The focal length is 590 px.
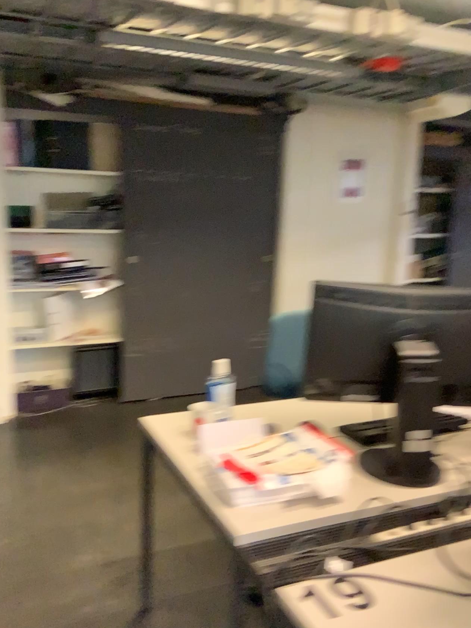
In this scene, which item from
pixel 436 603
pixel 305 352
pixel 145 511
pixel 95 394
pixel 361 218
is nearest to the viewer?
pixel 436 603

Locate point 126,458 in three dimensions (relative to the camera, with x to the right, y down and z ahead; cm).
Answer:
(-63, 84, 345)

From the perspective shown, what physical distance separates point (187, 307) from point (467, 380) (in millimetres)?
2891

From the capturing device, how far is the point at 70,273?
165 inches

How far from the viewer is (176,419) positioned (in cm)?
205

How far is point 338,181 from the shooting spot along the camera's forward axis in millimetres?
4778

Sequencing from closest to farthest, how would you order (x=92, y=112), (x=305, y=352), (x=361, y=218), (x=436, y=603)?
(x=436, y=603), (x=305, y=352), (x=92, y=112), (x=361, y=218)

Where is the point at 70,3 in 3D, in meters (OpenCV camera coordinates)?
(-0.58, -1.09, 2.07)

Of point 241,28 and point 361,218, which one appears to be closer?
point 241,28

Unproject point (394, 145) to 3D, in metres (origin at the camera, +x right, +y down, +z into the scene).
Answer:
(1.32, -1.40, 4.94)

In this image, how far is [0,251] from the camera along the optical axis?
12.4ft

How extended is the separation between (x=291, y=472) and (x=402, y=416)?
348mm

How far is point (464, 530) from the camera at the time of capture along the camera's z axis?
1.47 metres

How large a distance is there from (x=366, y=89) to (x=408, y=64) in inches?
21.2

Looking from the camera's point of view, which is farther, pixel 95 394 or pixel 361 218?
pixel 361 218

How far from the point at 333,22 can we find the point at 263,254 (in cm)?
252

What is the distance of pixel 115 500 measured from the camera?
2.94 metres

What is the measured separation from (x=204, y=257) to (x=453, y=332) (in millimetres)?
2896

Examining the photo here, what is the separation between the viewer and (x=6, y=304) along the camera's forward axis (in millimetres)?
3981

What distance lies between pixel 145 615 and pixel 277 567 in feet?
3.51

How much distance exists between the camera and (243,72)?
2.91 metres

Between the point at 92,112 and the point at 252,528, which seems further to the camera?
the point at 92,112

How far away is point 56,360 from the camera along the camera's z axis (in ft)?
14.3
